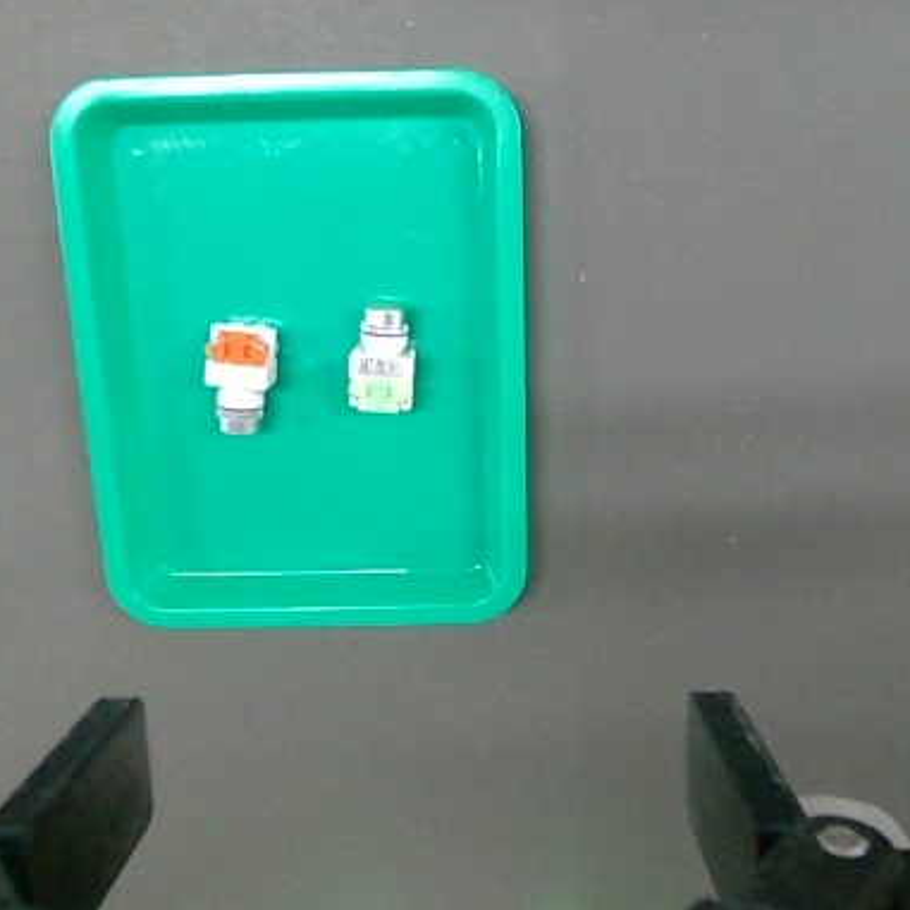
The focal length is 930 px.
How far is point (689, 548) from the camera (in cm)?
60.2
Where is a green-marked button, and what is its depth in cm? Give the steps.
Pixel: (383, 364)
Edge pixels: (382, 306), (382, 412)
Span in the image = 412 − 306 = 106 px
True span ≈ 6.2 cm
Distance = focal length × true span / span in the image = 930 × 6.2 / 106 = 54.4 cm
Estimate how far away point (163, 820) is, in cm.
65.5
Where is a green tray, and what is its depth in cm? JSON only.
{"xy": [165, 517], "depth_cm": 59.4}
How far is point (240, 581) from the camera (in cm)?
60.0
